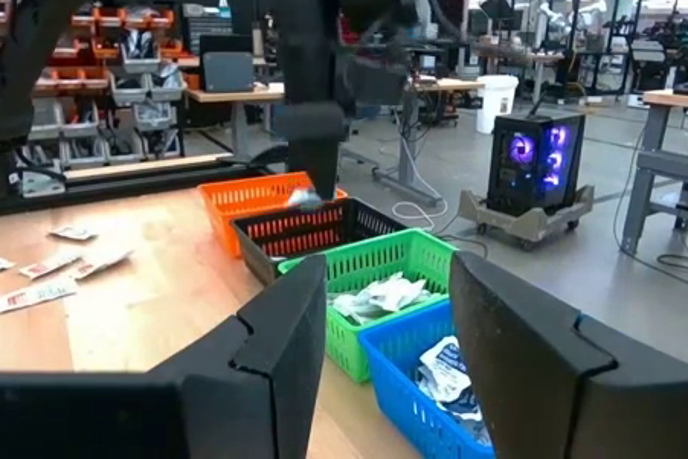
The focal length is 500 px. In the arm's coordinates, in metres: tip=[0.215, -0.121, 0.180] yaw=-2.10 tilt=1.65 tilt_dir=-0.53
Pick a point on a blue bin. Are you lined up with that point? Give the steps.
Blue bin: pixel (403, 337)
Spot straight below the gripper: below the image
Gap right in the image ~ 0.034 m
Gap up in the image ~ 0.191 m
Image right, in the arm's axes = (cos(yaw), sin(yaw)) = (cos(-2.10), sin(-2.10)) = (-0.505, -0.863)
Image up, in the arm's axes = (-sin(yaw), cos(yaw)) = (0.863, -0.505)
Move = gap right * image right + gap up * image up = 0.034 * (-0.505, -0.863) + 0.191 * (0.863, -0.505) = (0.148, -0.126) m
Target = tip + move = (0.215, -0.121) + (0.148, -0.126) = (0.363, -0.247) m
Distance to move = sqrt(0.148**2 + (-0.126)**2) = 0.194 m
Lined up (within 0.02 m)? 0.194 >= 0.02, so no
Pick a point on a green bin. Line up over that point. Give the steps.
Green bin: pixel (409, 252)
Spot straight below the gripper: below the image
Gap right in the image ~ 0.059 m
Gap up in the image ~ 0.339 m
Image right, in the arm's axes = (cos(yaw), sin(yaw)) = (cos(-2.10), sin(-2.10)) = (-0.505, -0.863)
Image up, in the arm's axes = (-sin(yaw), cos(yaw)) = (0.863, -0.505)
Move = gap right * image right + gap up * image up = 0.059 * (-0.505, -0.863) + 0.339 * (0.863, -0.505) = (0.263, -0.222) m
Target = tip + move = (0.215, -0.121) + (0.263, -0.222) = (0.478, -0.343) m
Distance to move = sqrt(0.263**2 + (-0.222)**2) = 0.344 m
Already lined up (within 0.02 m)? 0.344 >= 0.02, so no
